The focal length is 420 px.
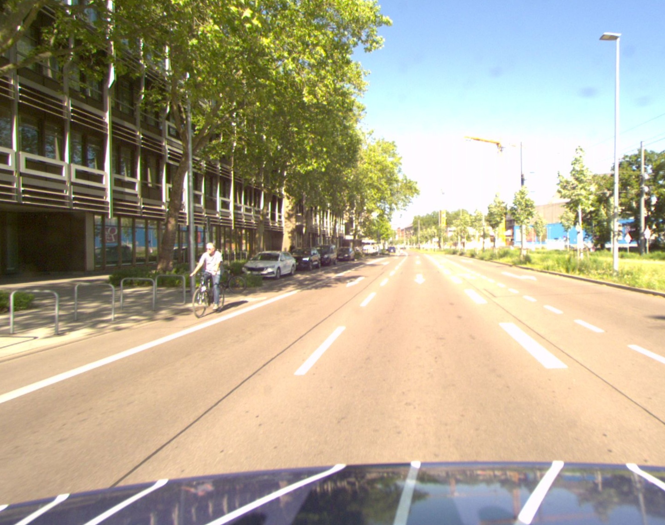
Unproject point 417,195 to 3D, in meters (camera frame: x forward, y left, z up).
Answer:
(58.23, -12.54, 9.56)

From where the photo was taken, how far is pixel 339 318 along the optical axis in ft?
33.1

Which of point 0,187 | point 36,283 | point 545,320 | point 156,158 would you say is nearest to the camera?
point 545,320

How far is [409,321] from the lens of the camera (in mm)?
8953

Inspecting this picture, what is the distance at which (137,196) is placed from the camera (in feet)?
87.5

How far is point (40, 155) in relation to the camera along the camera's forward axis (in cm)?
2477

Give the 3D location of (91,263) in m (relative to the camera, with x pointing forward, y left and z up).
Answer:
(24.79, 11.84, -0.01)

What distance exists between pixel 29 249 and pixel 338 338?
22.6m

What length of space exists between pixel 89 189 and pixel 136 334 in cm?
1734

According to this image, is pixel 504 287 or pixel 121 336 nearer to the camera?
pixel 121 336

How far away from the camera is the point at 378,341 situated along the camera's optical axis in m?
7.43

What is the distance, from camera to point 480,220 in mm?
48805

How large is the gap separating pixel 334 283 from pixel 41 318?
11009mm

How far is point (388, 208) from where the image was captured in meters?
60.3

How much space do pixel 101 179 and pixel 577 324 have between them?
24981 mm

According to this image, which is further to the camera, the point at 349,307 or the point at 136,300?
the point at 136,300

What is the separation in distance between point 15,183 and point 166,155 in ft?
34.2

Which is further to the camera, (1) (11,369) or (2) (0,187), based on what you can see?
(2) (0,187)

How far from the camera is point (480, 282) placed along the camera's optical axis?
1685cm

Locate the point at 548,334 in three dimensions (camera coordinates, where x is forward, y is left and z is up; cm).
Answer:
(703, -396, -131)

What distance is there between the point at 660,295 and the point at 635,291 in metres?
0.93

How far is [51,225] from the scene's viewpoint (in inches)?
969

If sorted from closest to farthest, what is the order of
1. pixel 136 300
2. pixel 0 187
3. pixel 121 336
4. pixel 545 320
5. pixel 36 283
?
pixel 545 320 < pixel 121 336 < pixel 136 300 < pixel 0 187 < pixel 36 283
